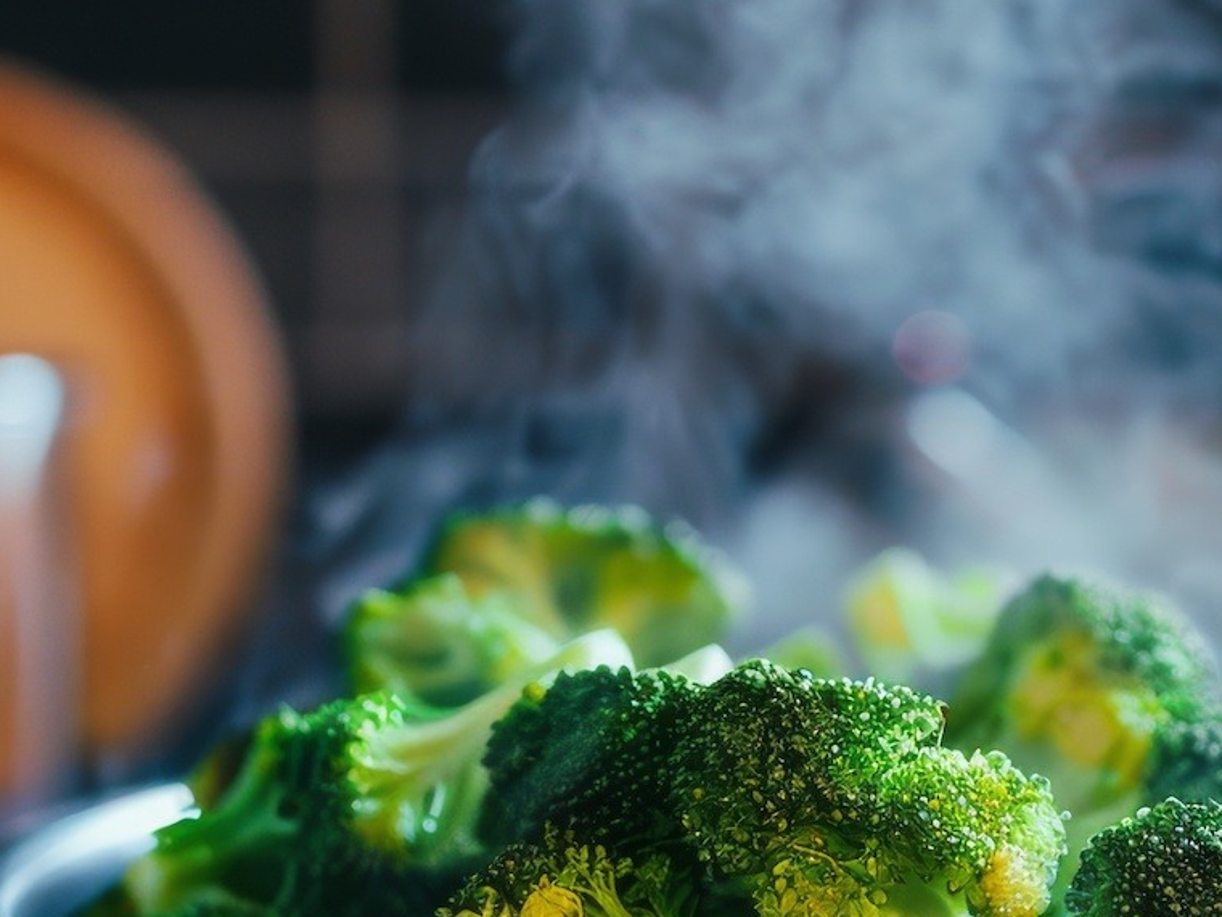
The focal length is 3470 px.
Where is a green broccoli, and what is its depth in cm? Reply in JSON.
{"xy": [335, 816], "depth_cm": 49.2}
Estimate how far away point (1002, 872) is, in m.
0.453
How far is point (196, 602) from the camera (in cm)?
102.0
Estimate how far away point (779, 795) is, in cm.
45.1
